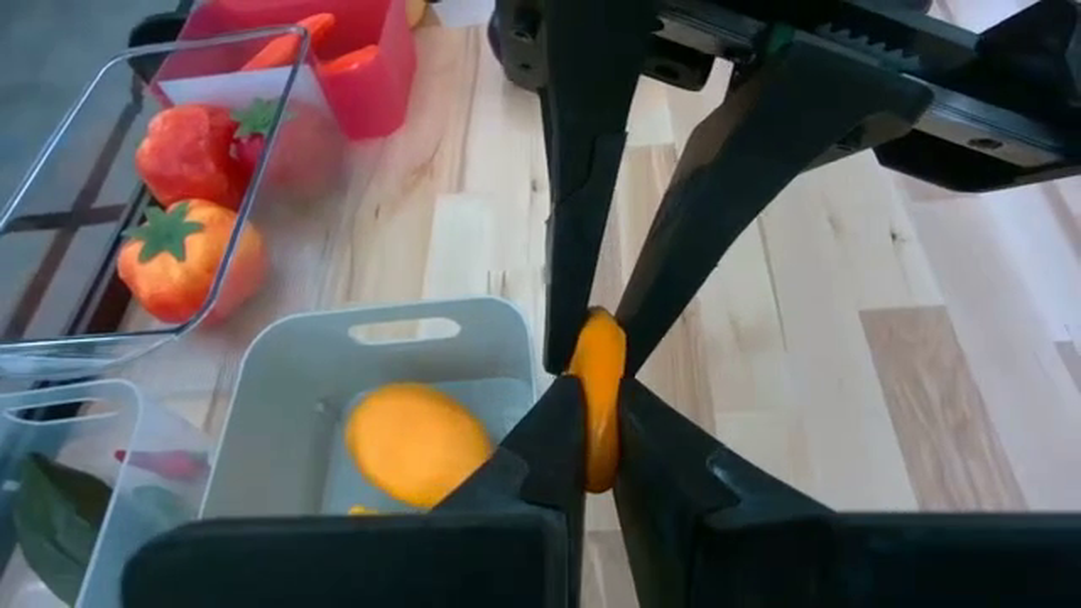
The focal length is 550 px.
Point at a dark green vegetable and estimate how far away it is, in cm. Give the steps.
Pixel: (61, 499)
Edge pixels: (35, 572), (71, 469)
Apparent span = √((71 − 35)² + (572 − 469)²) = 109 px
Actual span ≈ 5.5 cm
Depth = focal length × actual span ÷ apparent span = 550 × 5.5 ÷ 109 = 27.8 cm
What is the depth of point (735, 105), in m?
0.111
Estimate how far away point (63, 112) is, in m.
2.095
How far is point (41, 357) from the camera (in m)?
0.258
